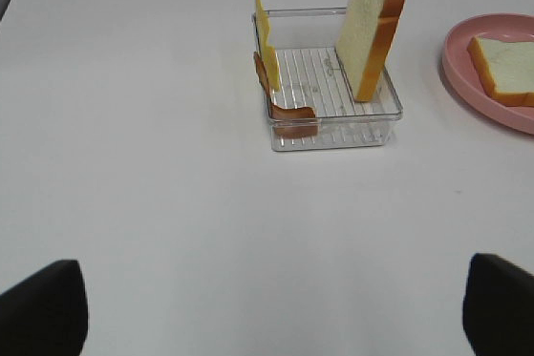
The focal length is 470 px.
Question: Measured only along the gripper's pointing direction, how far away from the fingertips is the slice at pixel (375, 3)? Report lengths in millimeters. Leave out the unit.
Answer: 392

Question: Camera view: the slice at pixel (375, 3) left or right of the gripper?
Answer: right

Question: Gripper vs the slice at pixel (375, 3) in the camera picture: move up or move down to point straight at it?
Answer: up

